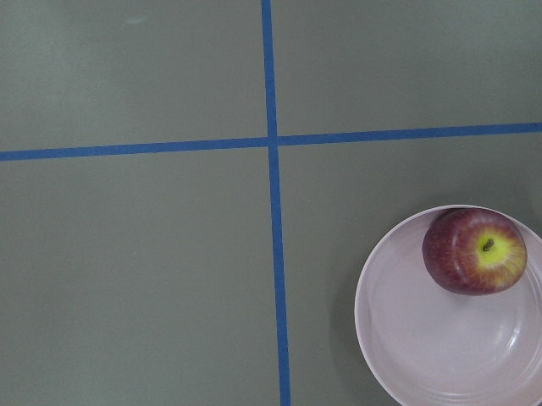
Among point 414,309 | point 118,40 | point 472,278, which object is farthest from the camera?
point 118,40

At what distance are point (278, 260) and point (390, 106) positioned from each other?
19.7 cm

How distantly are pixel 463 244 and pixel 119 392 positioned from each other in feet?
1.152

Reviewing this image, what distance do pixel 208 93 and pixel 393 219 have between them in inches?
9.10

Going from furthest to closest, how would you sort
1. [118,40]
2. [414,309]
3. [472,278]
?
1. [118,40]
2. [414,309]
3. [472,278]

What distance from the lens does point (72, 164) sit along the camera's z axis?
1.351 ft

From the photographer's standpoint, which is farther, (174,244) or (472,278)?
(174,244)

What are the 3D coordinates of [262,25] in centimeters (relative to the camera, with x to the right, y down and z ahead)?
(-0.9, -19.1, 41.9)

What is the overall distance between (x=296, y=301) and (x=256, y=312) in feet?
0.138

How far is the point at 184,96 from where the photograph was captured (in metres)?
0.414

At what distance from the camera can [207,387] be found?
388mm

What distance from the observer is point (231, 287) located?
15.57 inches

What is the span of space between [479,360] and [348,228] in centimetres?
17.7

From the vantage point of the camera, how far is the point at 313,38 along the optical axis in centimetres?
41.5

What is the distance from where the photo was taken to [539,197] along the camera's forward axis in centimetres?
39.3

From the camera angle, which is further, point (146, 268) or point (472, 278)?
point (146, 268)

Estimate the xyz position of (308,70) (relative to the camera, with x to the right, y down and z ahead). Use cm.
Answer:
(3.9, -14.1, 41.3)

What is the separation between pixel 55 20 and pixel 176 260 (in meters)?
0.295

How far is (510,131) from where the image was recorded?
15.74 inches

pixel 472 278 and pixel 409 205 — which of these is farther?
pixel 409 205

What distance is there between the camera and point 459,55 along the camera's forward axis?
1.341 ft

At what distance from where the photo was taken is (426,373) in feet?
1.234

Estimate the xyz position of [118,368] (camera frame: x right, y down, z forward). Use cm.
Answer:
(-15.3, 16.4, 39.2)
